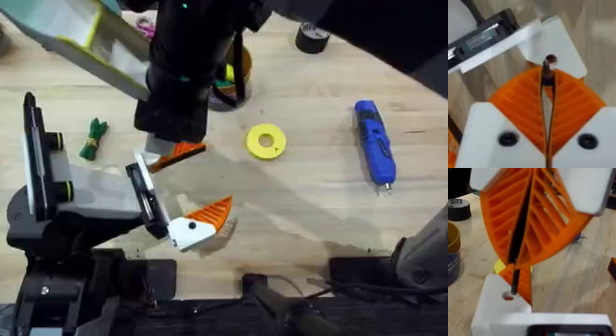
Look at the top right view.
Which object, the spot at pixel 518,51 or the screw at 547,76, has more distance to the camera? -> The spot at pixel 518,51.
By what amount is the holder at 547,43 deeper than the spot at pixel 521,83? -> Roughly 1.6 in.
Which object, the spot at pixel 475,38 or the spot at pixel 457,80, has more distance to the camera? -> The spot at pixel 457,80.
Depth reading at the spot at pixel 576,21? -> Roughly 14.9 in.
